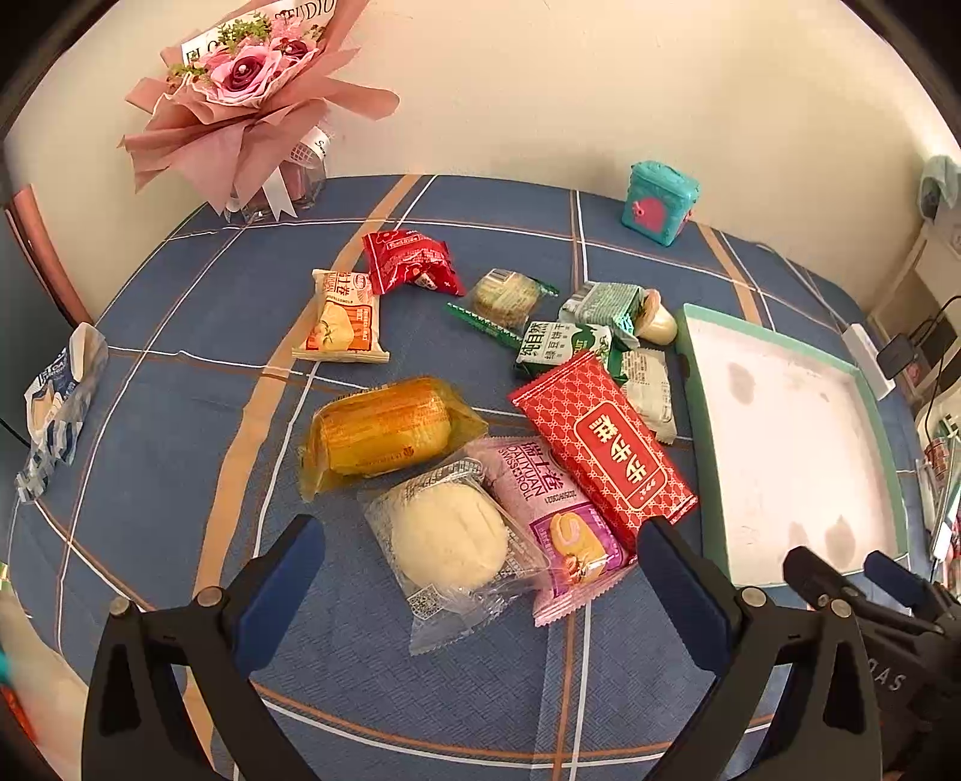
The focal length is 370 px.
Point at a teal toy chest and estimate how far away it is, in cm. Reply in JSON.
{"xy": [661, 202], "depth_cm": 33.6}
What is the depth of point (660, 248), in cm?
37.1
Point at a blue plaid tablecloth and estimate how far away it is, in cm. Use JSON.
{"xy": [181, 421], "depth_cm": 22.5}
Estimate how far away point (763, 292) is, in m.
0.343
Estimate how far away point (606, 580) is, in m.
0.169
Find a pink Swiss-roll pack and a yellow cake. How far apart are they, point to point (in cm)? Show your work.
Pink Swiss-roll pack: at (553, 517), depth ≈ 17.2 cm
Yellow cake: at (385, 430), depth ≈ 18.5 cm
Gap in the image plane ≈ 9.4 cm
Depth gap = 18.5 - 17.2 = 1.3 cm
Distance = sqrt(gap in the image plane^2 + depth gap^2) = sqrt(9.4^2 + 1.3^2) = 9.5 cm
